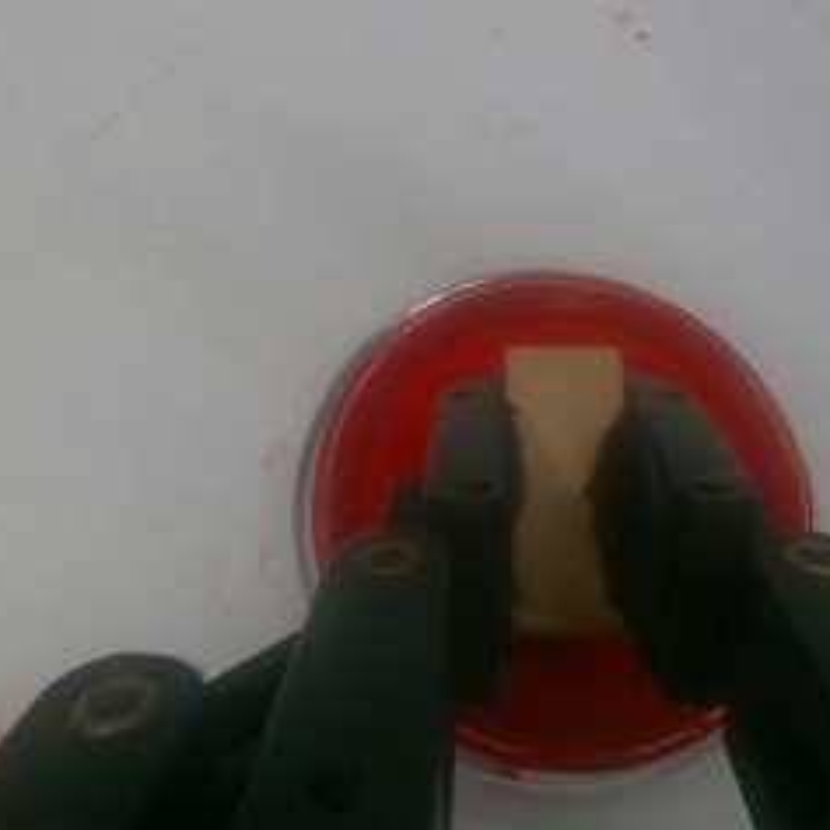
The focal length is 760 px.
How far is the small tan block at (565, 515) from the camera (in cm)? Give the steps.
Real size ≈ 3.7 cm
Edge pixels: (565, 348), (565, 635)
Size in pixels = 635 - 348 = 287 px
Distance from the camera = focal length * real size / size in pixels = 760 * 3.7 / 287 = 9.8 cm
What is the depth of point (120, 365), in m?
0.128
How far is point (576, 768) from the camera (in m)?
0.101
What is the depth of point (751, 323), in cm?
14.5
